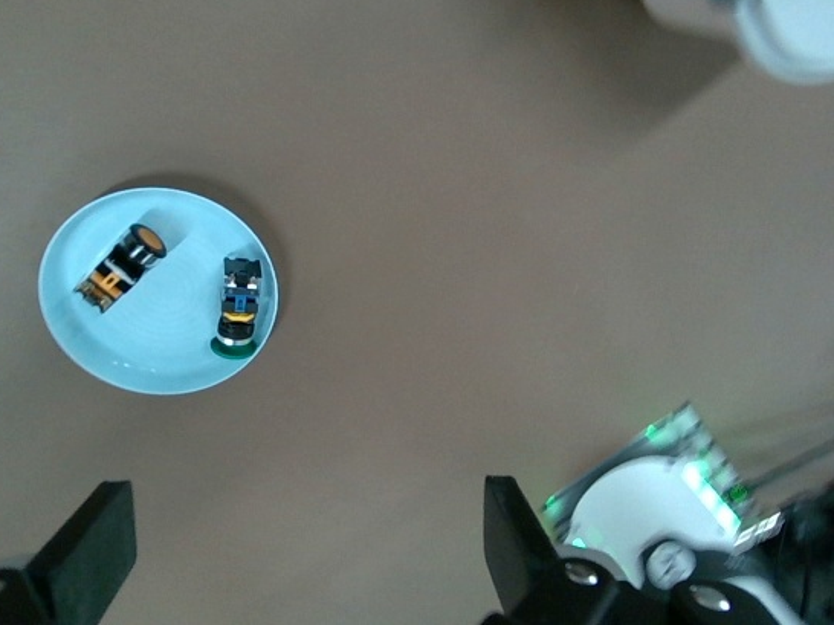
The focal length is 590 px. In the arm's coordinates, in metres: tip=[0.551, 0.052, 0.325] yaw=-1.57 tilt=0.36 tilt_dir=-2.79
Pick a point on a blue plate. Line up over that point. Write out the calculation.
Blue plate: pixel (147, 346)
Where the gripper would land: (279, 170)
Error right in the image ≈ -0.123 m
Error up in the image ≈ -0.147 m
Image right, in the arm's axes = (cos(yaw), sin(yaw)) = (cos(-1.57), sin(-1.57)) = (0.001, -1.000)
Image up, in the arm's axes = (-sin(yaw), cos(yaw)) = (1.000, 0.001)
Move = error right × image right + error up × image up = -0.123 × (0.001, -1.000) + (-0.147) × (1.000, 0.001) = (-0.147, 0.123) m
Target = tip + move = (0.551, 0.052) + (-0.147, 0.123) = (0.404, 0.175) m
Distance to move = √((-0.147)² + 0.123²) = 0.192 m
Already lined up (within 0.02 m)? 0.192 ≥ 0.02, so no
